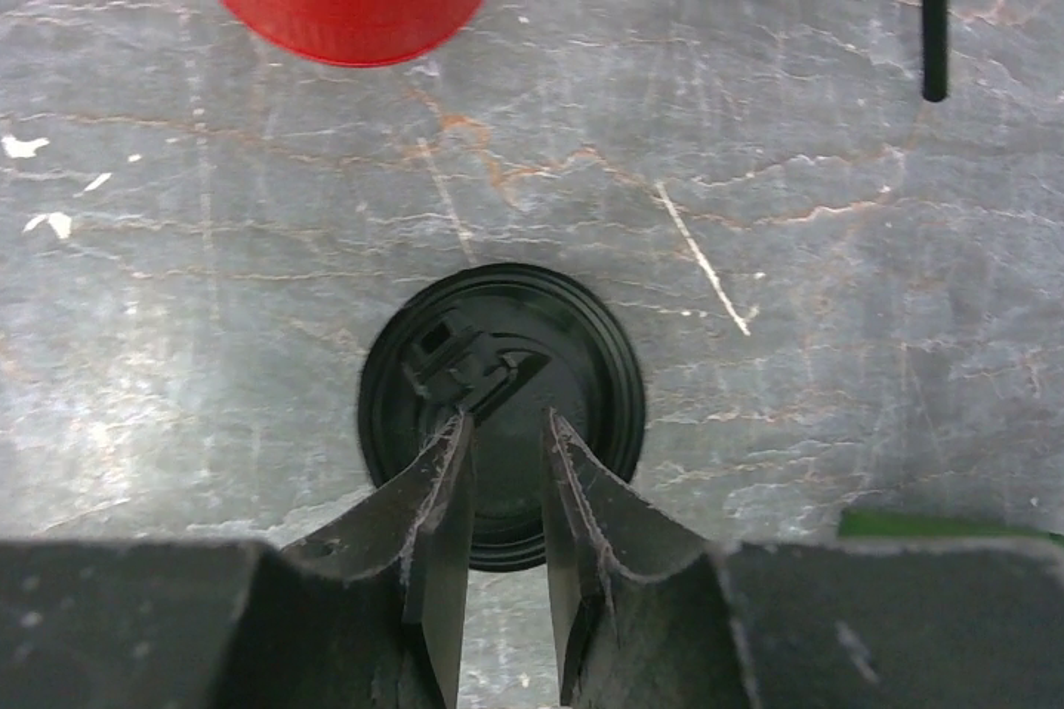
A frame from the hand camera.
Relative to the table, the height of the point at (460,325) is 0.027m.
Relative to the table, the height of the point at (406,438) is 0.022m.
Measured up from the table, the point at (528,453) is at 0.031m.
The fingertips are 0.080m off the table.
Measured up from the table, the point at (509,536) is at 0.034m.
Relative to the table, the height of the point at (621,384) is 0.032m.
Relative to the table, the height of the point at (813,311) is 0.000m.
